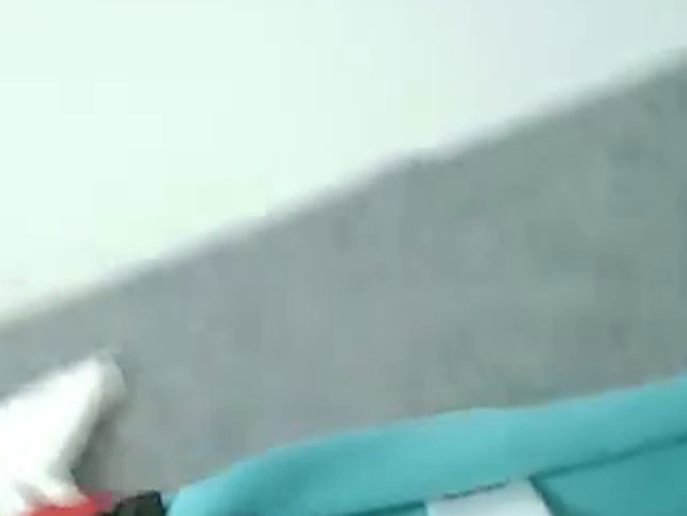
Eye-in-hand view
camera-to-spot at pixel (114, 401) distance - 18 inches
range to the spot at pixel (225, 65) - 18 inches
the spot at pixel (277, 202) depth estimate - 20 inches
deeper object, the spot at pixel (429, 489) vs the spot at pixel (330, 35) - the spot at pixel (330, 35)
